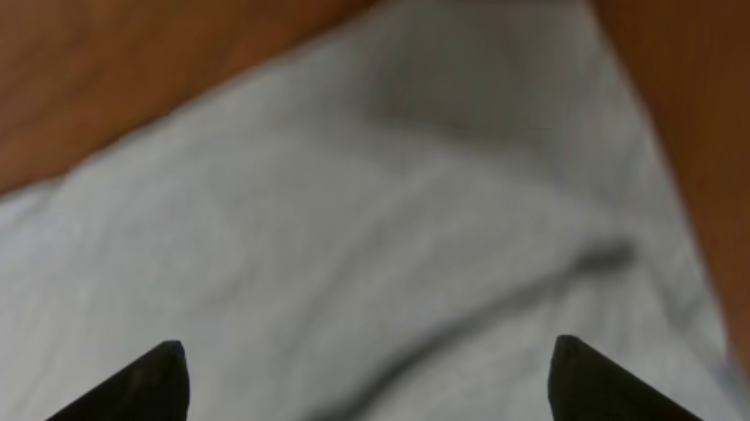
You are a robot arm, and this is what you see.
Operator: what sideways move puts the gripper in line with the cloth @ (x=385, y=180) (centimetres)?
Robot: Right: 0.7 cm.
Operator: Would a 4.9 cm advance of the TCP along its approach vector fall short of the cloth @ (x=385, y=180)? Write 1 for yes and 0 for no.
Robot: 1
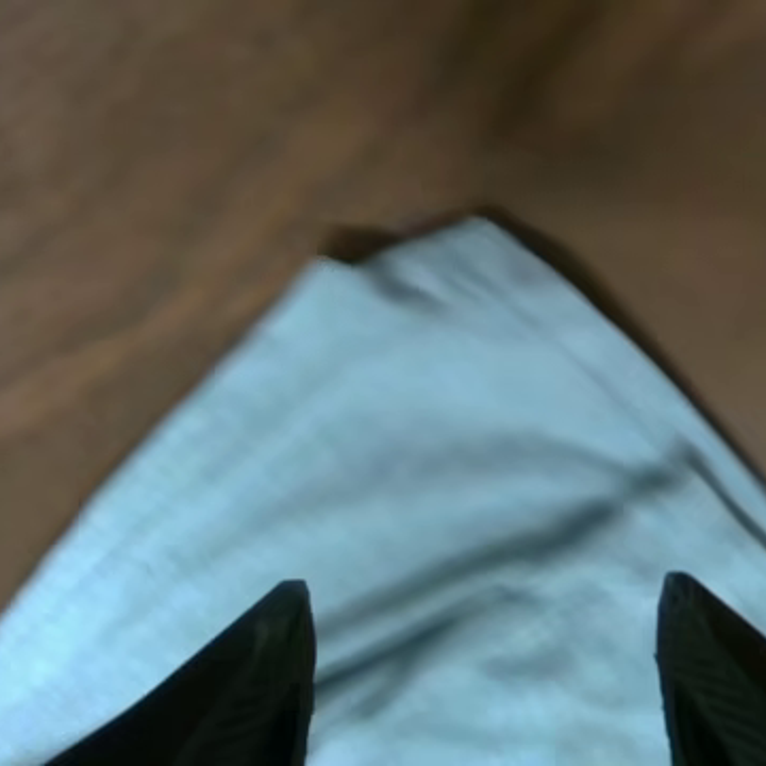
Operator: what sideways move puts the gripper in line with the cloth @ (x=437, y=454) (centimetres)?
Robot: Left: 1.4 cm.
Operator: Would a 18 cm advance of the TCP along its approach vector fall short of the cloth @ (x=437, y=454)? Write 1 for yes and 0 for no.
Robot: 0
